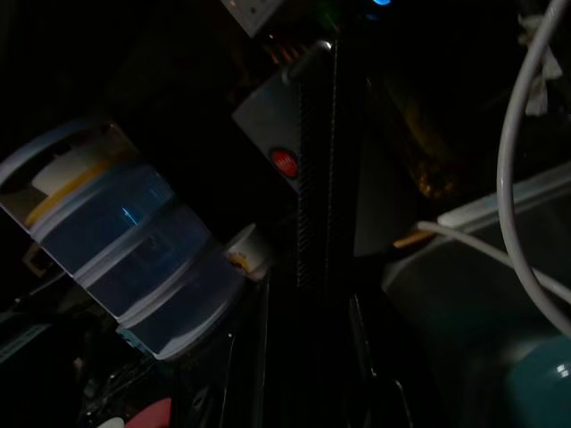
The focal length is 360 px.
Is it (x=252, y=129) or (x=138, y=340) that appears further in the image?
(x=138, y=340)

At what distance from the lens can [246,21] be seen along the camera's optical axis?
1.600 ft

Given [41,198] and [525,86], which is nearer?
[525,86]

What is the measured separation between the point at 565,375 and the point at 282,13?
1.712ft

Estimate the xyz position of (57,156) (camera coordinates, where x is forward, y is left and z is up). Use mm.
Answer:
(578, 368, 83)

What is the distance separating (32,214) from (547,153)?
0.71 meters

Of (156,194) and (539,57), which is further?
(156,194)

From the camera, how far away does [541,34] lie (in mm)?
259

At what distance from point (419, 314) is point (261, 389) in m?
0.40

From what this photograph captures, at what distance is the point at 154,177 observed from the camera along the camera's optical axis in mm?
627

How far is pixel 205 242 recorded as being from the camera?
0.64 meters

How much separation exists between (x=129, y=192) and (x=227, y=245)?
193 millimetres

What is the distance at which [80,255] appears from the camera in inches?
23.02

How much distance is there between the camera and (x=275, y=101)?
382mm

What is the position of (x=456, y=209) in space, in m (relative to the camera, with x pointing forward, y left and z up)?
(0.414, -0.200, -0.002)

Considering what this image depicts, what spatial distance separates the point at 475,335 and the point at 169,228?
470 mm

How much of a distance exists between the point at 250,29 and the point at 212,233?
373mm

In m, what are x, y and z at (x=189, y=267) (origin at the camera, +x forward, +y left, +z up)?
(0.593, 0.157, -0.100)

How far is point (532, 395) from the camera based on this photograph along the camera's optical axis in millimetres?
368

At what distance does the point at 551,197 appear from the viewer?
34.4cm

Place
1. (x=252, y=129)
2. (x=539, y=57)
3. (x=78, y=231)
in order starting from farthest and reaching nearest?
(x=78, y=231)
(x=252, y=129)
(x=539, y=57)

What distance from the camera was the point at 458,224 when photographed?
399mm

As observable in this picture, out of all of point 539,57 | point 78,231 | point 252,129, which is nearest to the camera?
point 539,57
